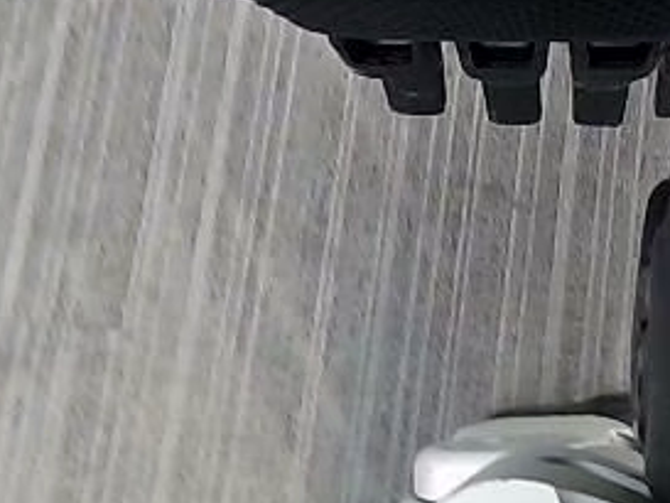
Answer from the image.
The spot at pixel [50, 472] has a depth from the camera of 701 mm.
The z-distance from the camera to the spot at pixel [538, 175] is 608 mm.
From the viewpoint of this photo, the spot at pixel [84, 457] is 694 mm away.
